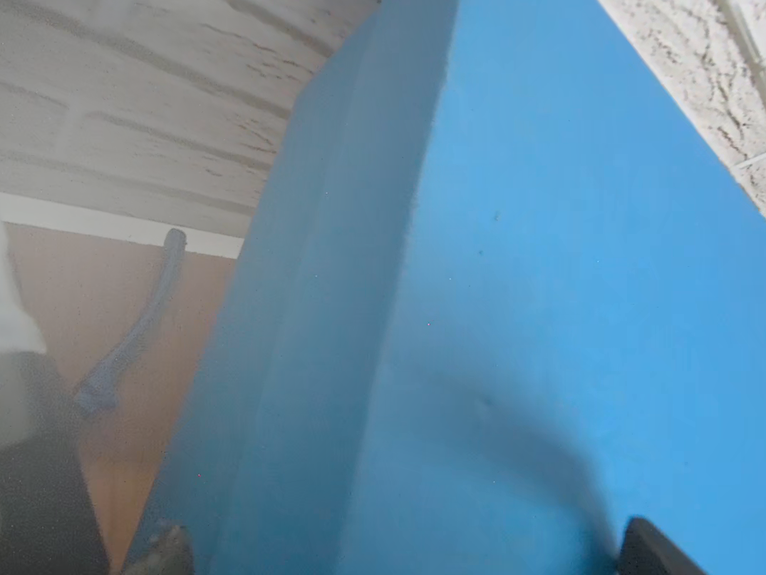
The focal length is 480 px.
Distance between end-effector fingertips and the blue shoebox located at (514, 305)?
4.6 cm
